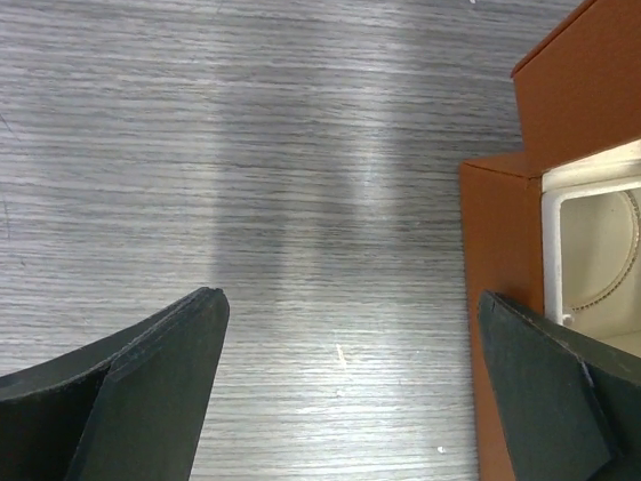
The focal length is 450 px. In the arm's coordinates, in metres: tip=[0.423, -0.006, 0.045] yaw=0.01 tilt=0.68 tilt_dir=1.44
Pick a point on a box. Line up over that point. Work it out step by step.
Box: pixel (638, 55)
Where the gripper would land: (343, 274)
Gap right in the image ~ 0.041 m
Gap up in the image ~ 0.064 m
Image right, in the arm's axes = (cos(yaw), sin(yaw)) = (cos(0.01), sin(0.01)) = (1.000, 0.010)
Image up, in the arm's axes = (-sin(yaw), cos(yaw)) = (-0.010, 1.000)
Move = gap right * image right + gap up * image up = 0.041 * (1.000, 0.010) + 0.064 * (-0.010, 1.000) = (0.040, 0.064) m
Goal = tip + move = (0.423, -0.006) + (0.040, 0.064) = (0.463, 0.058) m
Length of the move = sqrt(0.040**2 + 0.064**2) = 0.075 m
Lined up to begin with (within 0.02 m)? 0.075 >= 0.02, so no
